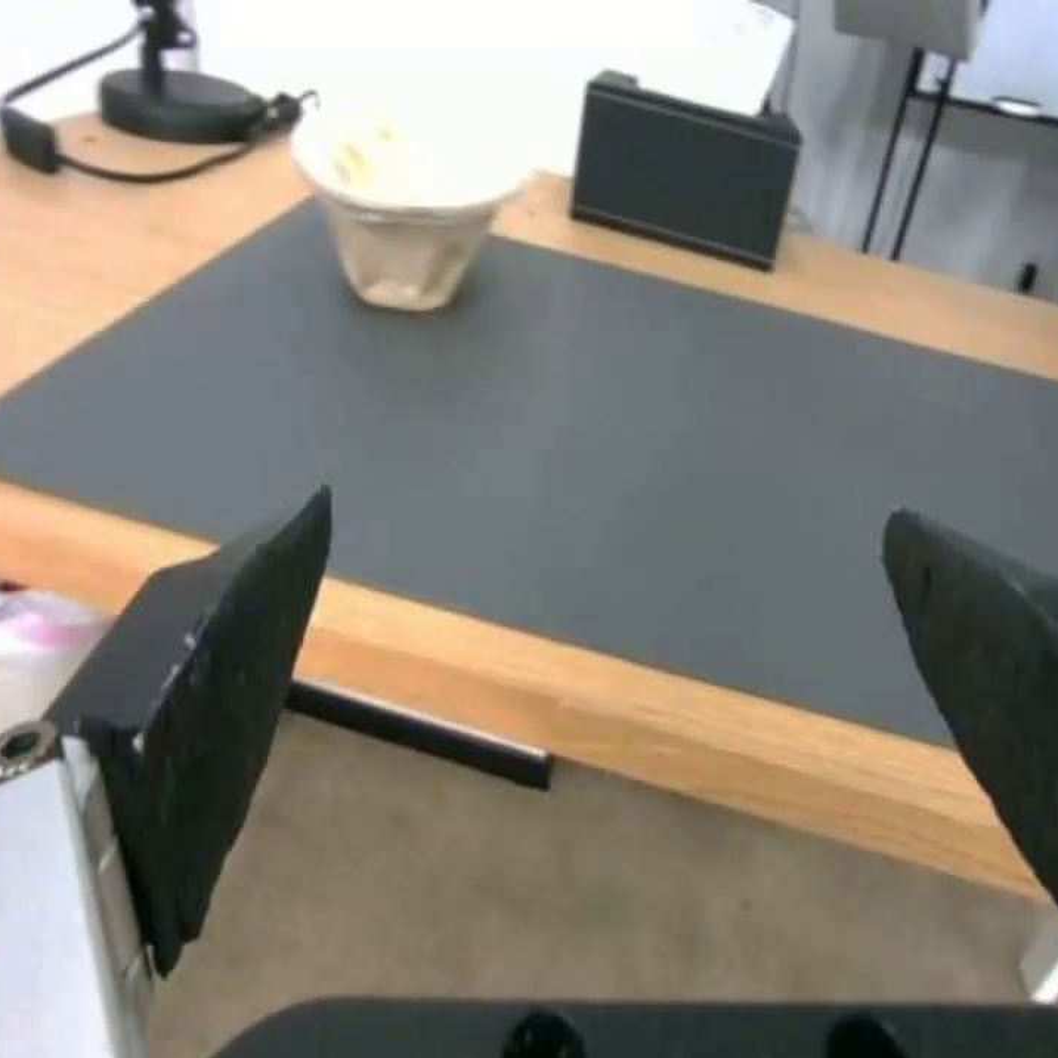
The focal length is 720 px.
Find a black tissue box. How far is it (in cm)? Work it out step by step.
Pixel: (677, 172)
Endpoints: (579, 143), (788, 196)
Size in pixels = √((788 − 579)² + (196 − 143)²) = 216 px
Actual size ≈ 19.0 cm
Depth = focal length × actual size / size in pixels = 720 × 19.0 / 216 = 63.3 cm
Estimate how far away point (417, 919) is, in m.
1.117
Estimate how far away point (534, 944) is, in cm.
112.1
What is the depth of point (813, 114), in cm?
261.4
